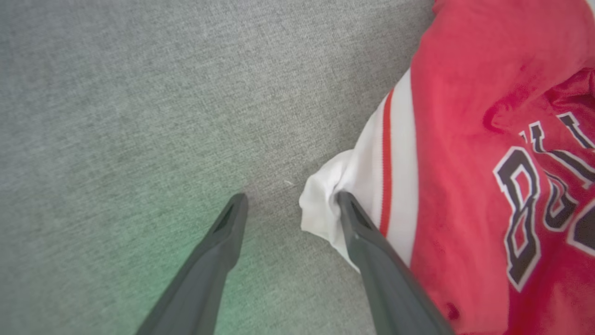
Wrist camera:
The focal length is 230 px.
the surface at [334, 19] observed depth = 5.4 inches
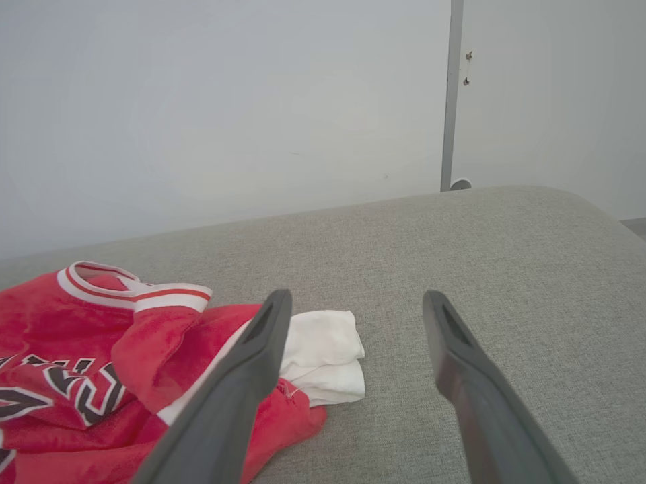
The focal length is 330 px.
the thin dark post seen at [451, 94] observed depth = 20.8 inches
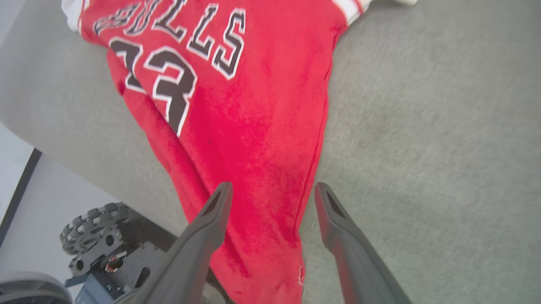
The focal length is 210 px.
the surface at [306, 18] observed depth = 7.0 inches
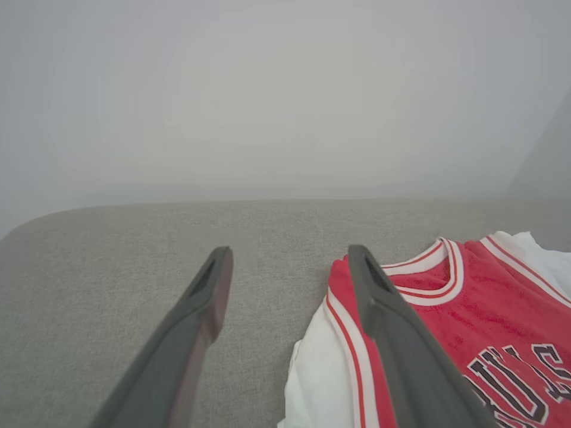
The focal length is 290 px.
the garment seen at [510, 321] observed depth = 11.2 inches
